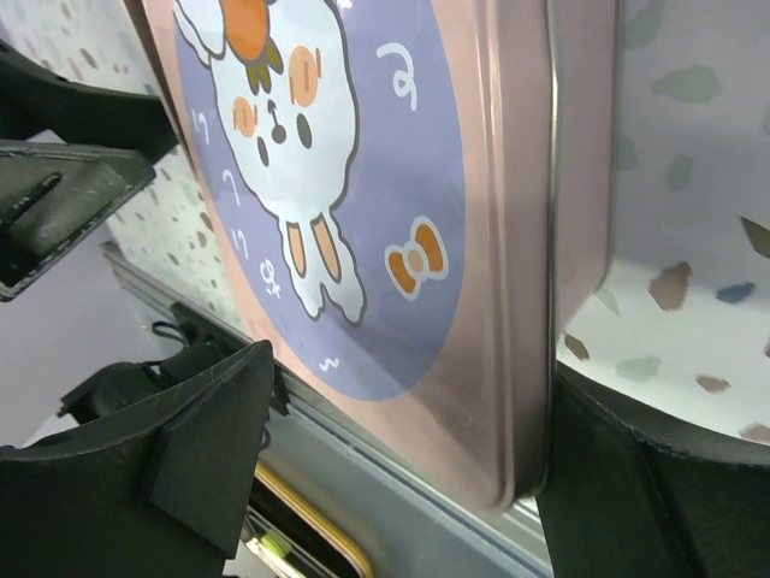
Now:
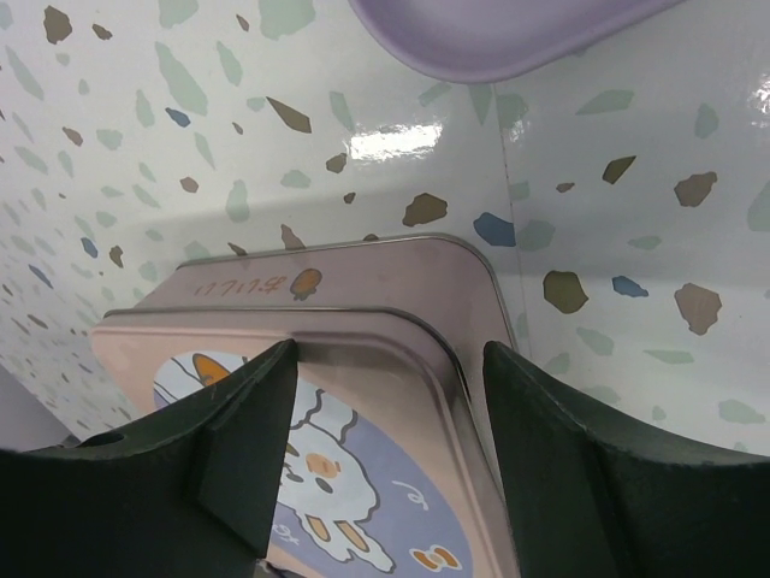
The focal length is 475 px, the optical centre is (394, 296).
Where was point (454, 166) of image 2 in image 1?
out of view
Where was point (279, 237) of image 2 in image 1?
out of view
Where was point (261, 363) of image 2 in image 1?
on the gripper
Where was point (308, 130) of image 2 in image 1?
out of view
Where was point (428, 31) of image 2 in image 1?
out of view
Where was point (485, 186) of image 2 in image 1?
out of view
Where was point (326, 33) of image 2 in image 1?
out of view
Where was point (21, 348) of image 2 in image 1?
hidden
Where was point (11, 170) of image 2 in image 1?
out of view
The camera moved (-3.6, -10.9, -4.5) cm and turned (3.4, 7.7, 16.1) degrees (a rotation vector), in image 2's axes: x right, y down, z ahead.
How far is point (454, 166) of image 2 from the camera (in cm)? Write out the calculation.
In image 1: out of view, so can't triangulate
Depth by eye ≈ 15.2 cm
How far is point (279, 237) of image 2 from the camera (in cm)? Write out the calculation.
In image 1: out of view, so can't triangulate
Depth by eye ≈ 20.6 cm
